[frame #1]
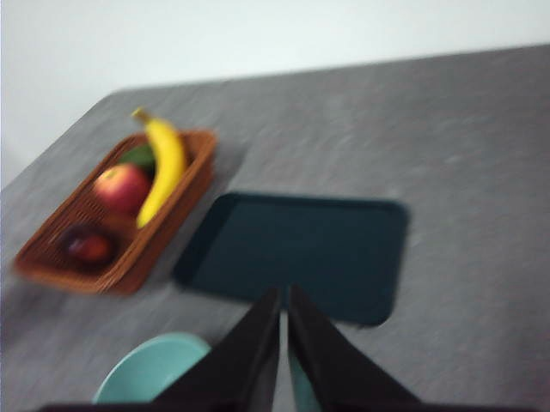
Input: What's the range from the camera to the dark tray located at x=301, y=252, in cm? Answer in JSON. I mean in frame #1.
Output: {"estimate_cm": 44.8}
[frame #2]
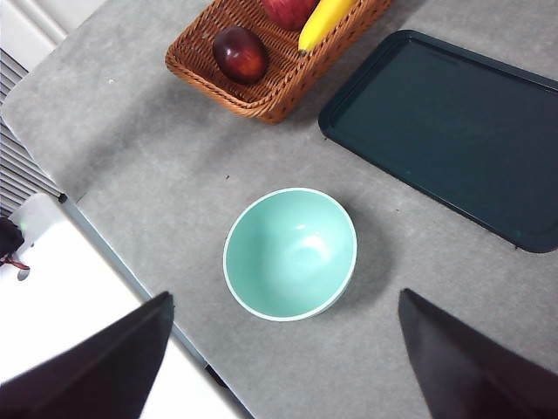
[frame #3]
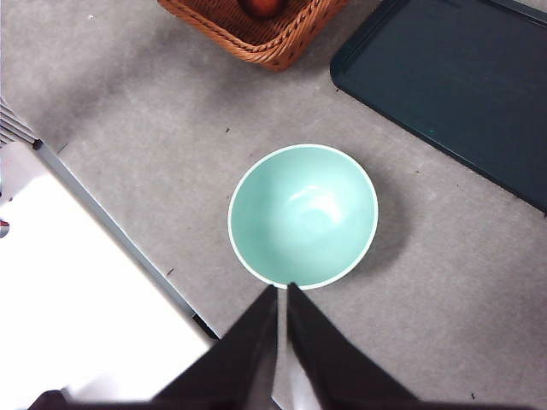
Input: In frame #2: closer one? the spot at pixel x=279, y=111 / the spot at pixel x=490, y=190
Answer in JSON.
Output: {"estimate": "spot at pixel x=490, y=190"}
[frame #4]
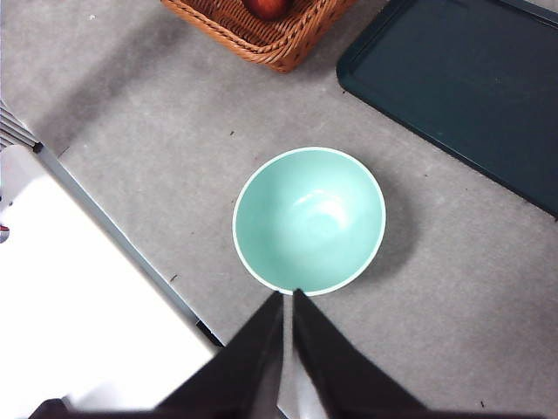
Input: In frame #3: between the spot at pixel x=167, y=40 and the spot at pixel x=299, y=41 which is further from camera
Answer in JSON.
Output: {"estimate": "spot at pixel x=167, y=40"}
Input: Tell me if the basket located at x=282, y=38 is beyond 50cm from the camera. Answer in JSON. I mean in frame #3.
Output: {"estimate": false}
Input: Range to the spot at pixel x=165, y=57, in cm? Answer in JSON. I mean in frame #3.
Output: {"estimate_cm": 47.6}
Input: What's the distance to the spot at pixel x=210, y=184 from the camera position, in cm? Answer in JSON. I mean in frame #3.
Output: {"estimate_cm": 39.9}
